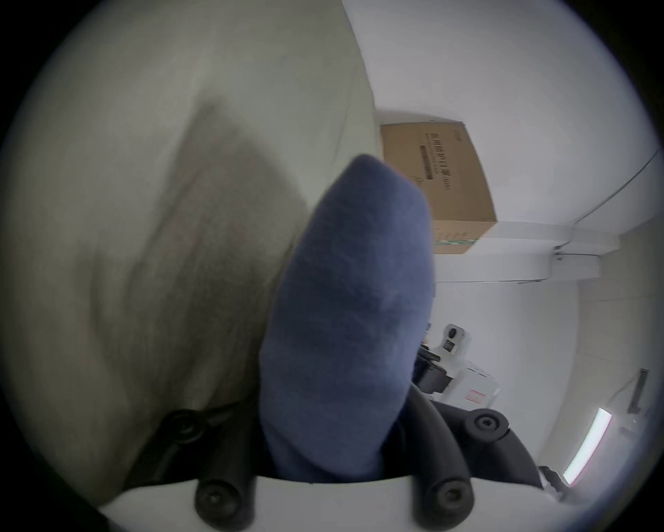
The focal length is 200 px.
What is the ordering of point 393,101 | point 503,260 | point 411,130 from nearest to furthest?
point 393,101
point 411,130
point 503,260

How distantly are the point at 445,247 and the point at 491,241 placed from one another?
198.2 centimetres

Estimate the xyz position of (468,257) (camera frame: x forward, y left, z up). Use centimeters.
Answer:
(270.3, -219.9, 15.3)

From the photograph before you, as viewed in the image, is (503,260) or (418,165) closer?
(418,165)

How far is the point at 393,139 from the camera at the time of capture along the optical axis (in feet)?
2.747

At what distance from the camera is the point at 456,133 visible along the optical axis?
2.412ft

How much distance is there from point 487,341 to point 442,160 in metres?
3.018

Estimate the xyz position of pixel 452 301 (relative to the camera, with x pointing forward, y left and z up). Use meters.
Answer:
(2.723, -1.913, -0.549)

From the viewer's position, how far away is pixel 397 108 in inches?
29.61

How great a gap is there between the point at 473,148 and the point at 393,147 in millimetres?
424

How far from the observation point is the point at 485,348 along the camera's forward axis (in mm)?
2313

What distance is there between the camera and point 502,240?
2026 millimetres

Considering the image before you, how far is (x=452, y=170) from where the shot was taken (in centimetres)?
71.5

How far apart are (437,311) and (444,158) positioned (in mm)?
2625

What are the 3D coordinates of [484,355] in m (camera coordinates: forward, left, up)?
(2.291, -2.399, -1.404)

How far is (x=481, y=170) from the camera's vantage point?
26.36 inches

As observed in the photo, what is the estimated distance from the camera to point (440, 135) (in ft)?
2.499

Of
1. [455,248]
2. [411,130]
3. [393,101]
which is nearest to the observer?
[393,101]

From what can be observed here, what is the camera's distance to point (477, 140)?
811mm

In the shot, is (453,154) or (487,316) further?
(487,316)

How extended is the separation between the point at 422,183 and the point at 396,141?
284 millimetres

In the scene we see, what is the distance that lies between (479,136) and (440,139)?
0.354m
